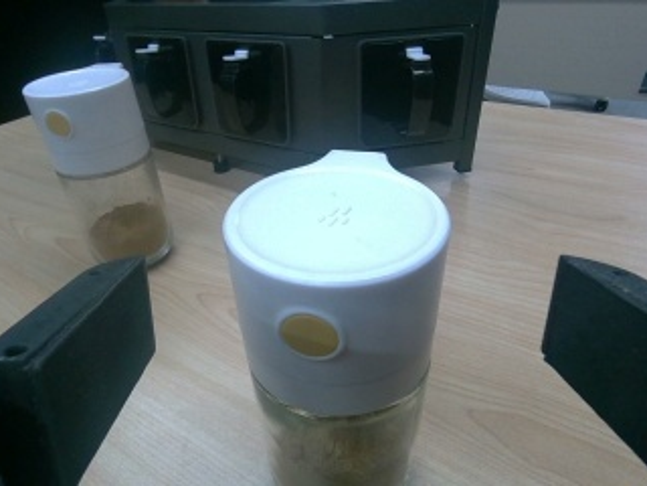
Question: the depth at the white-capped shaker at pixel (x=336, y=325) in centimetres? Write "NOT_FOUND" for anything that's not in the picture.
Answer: 10.2

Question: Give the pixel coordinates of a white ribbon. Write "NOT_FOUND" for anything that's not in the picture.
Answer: NOT_FOUND

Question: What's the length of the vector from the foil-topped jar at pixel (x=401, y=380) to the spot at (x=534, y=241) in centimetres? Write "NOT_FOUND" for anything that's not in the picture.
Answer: NOT_FOUND

